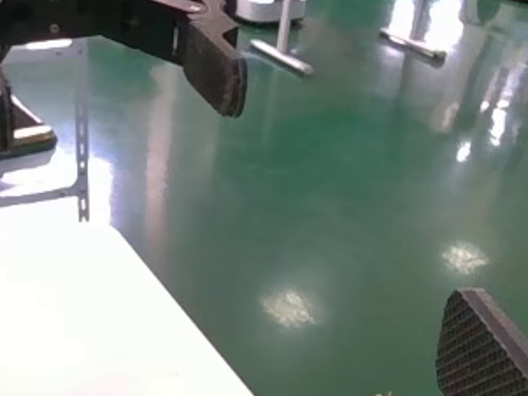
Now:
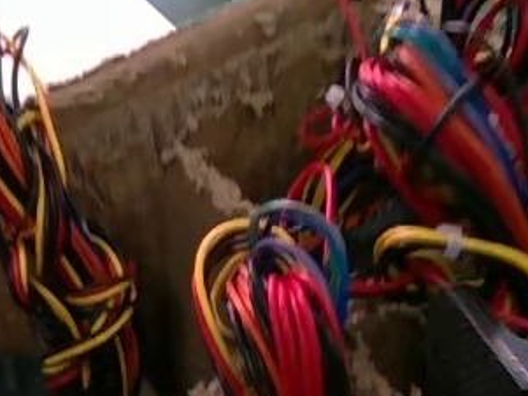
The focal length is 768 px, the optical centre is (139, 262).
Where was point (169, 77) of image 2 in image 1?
out of view
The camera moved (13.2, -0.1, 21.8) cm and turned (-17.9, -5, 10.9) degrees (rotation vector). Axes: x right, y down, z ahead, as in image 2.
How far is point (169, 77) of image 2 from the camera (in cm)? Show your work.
In image 1: out of view, so can't triangulate
Depth by eye ≈ 23.6 cm
